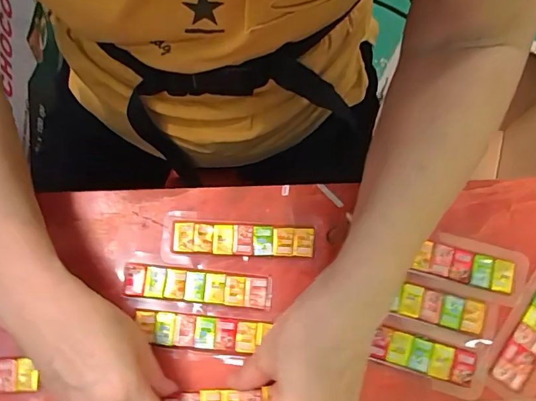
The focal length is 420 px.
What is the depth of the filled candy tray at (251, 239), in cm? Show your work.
Opposite edges: (171, 236), (315, 242)
Real span ≈ 12.4 cm
Span in pixels = √((315 − 171)² + (242 − 236)²) = 144 px
Depth = focal length × real span / span in pixels = 420 × 12.4 / 144 = 36.2 cm
